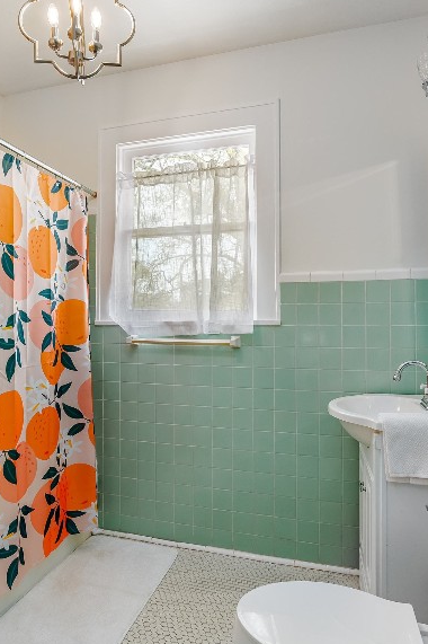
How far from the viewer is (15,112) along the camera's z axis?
8.94ft

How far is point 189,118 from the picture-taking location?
2421 mm

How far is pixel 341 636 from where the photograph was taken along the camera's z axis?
1.16 metres

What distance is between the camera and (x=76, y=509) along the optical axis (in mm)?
2344

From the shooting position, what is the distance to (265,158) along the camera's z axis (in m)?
2.32

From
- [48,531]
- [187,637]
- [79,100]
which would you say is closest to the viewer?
[187,637]

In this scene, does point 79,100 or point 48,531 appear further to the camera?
point 79,100

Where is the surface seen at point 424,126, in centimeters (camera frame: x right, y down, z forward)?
(92, -86, 214)

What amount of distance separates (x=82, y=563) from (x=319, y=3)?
2.73 meters

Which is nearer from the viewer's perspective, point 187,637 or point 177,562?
point 187,637

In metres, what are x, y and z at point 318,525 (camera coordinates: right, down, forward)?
(0.47, 0.93, 2.29)

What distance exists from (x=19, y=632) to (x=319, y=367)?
5.23 feet

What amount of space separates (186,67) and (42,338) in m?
1.57

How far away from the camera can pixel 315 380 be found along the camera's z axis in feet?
7.46

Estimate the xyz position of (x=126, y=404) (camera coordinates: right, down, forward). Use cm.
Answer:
(-46, 43, 254)

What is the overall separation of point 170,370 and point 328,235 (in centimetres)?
102

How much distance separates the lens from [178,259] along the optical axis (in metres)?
2.42

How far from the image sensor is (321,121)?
2248 mm

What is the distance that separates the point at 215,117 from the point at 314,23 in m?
0.60

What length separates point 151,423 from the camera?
250 centimetres

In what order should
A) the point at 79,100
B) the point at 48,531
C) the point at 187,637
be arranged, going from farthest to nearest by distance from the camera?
the point at 79,100, the point at 48,531, the point at 187,637

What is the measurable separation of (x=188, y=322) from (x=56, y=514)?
108 cm

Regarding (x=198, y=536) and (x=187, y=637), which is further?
(x=198, y=536)
